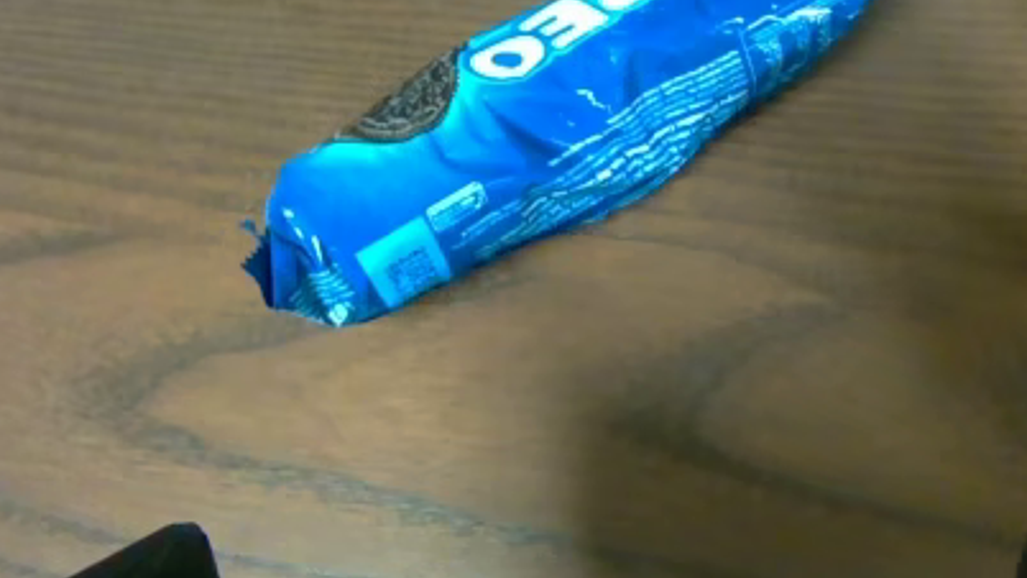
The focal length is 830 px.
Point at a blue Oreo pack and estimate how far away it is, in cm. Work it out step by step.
Position in the image: (542, 129)
Opposite edges: (546, 6), (636, 198)
Size in the image = √((636 - 546)² + (198 - 6)²) = 212 px
Actual size ≈ 5.2 cm
Depth = focal length · actual size / size in the image = 830 · 5.2 / 212 = 20.4 cm
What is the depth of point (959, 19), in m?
0.240
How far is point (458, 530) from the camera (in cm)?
19.2
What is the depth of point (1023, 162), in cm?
22.1
